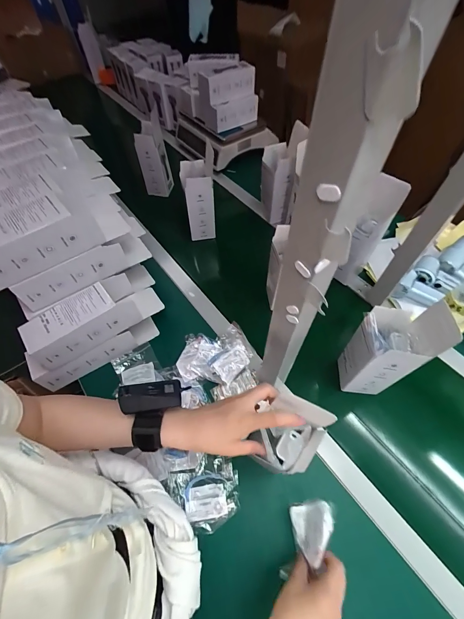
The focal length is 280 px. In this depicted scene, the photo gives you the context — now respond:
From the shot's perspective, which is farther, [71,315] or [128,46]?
[128,46]

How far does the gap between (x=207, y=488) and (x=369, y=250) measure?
1.905ft

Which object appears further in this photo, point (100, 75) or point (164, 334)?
point (100, 75)

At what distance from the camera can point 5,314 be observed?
1899 millimetres

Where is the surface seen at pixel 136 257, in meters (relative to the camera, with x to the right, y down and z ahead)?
(-0.201, -0.109, 0.583)

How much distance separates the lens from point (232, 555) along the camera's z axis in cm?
49.0

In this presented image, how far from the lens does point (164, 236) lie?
0.95 metres

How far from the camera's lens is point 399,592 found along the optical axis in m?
0.40

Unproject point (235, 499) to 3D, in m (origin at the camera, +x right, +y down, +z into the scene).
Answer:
(0.006, 0.320, 0.465)

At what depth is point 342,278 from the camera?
701 millimetres

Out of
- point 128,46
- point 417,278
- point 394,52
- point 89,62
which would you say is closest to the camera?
point 394,52

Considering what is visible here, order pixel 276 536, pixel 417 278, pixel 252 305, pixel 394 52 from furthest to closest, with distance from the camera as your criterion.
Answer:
1. pixel 252 305
2. pixel 417 278
3. pixel 276 536
4. pixel 394 52

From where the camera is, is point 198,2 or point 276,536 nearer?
point 198,2

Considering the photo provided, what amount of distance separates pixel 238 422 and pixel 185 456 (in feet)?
0.72

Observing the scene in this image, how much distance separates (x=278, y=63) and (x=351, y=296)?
4.510 ft

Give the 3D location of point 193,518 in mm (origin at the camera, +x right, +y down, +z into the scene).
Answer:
(-63, 342, 452)

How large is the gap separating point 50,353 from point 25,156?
1.277 ft

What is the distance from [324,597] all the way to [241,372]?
34.1 centimetres

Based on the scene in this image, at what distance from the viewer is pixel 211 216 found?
74.6cm

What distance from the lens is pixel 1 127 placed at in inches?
23.71

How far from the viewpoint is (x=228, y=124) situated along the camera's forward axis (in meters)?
0.91

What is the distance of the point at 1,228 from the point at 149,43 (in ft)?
4.37

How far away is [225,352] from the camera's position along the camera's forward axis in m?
0.59
